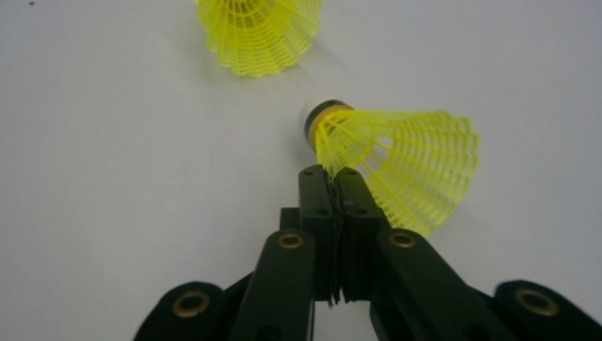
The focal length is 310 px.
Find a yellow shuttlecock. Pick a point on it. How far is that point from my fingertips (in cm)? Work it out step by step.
Where the fingertips would meet: pixel (324, 194), depth ≈ 11.2 cm
Yellow shuttlecock: pixel (261, 31), depth ≈ 19.4 cm
Ahead = object depth - fingertip depth = 19.4 - 11.2 = 8.2 cm
Right of the fingertips ≈ -3.3 cm
Down from the fingertips ≈ -9.6 cm
Straight-line distance = √(ahead² + right² + down²) = √(8.2² + (-3.3)² + (-9.6)²) = 13.0 cm
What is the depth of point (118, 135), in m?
0.157
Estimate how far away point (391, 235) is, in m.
0.075
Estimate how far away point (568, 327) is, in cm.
5.0
